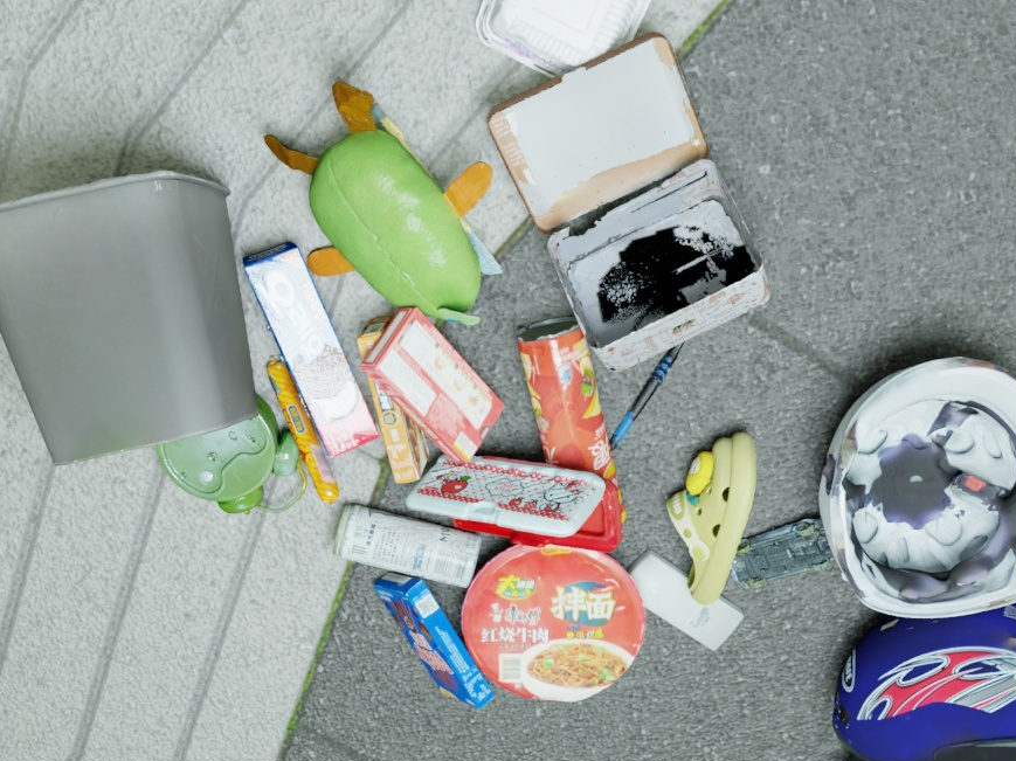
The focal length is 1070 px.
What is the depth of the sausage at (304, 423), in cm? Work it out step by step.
Edges: (272, 357), (333, 502)
Real size ≈ 15.7 cm
Apparent size = √((333 - 272)² + (502 - 357)²) = 157 px
Depth = focal length · real size / apparent size = 1070 · 15.7 / 157 = 107.0 cm
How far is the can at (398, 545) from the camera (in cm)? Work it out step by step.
Edges: (337, 528), (476, 563)
Real size ≈ 15.0 cm
Apparent size = √((476 - 337)² + (563 - 528)²) = 143 px
Depth = focal length · real size / apparent size = 1070 · 15.0 / 143 = 112.2 cm
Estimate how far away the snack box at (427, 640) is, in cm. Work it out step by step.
Edges: (391, 573), (476, 708)
Real size ≈ 17.1 cm
Apparent size = √((476 - 391)² + (708 - 573)²) = 160 px
Depth = focal length · real size / apparent size = 1070 · 17.1 / 160 = 114.4 cm
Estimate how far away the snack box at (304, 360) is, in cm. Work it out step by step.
Edges: (267, 248), (356, 448)
Real size ≈ 21.3 cm
Apparent size = √((356 - 267)² + (448 - 248)²) = 219 px
Depth = focal length · real size / apparent size = 1070 · 21.3 / 219 = 104.1 cm
